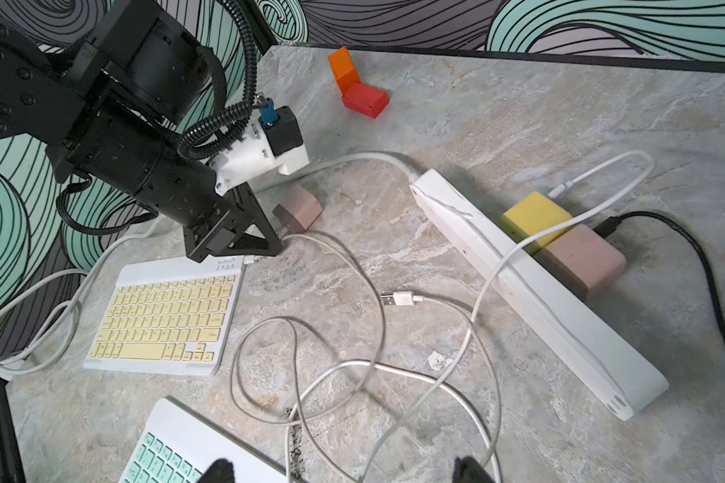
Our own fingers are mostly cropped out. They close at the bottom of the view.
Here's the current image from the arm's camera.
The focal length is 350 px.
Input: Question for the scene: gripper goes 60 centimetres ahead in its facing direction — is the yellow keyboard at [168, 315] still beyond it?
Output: no
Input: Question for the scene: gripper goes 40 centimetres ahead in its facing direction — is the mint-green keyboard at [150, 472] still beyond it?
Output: no
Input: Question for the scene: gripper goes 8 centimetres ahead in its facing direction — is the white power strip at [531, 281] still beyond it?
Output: yes
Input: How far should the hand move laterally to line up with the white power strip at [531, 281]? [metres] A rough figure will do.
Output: 0.13 metres right
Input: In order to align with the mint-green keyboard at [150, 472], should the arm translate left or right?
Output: left
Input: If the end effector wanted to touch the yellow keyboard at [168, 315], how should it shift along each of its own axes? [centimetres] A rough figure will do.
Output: 22 centimetres left / 16 centimetres down / 32 centimetres forward
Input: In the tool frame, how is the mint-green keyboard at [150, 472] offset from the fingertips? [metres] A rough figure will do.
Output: 0.19 metres left / 0.24 metres down / 0.18 metres forward
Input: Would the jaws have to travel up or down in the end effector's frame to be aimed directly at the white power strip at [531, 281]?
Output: down
